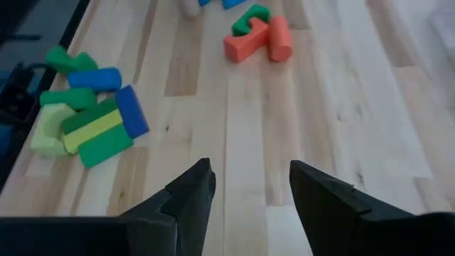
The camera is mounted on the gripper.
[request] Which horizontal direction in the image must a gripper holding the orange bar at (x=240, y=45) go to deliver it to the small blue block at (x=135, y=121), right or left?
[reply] Left
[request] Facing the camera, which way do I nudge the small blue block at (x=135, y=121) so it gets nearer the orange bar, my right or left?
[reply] Left
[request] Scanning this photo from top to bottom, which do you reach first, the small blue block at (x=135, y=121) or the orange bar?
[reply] The orange bar
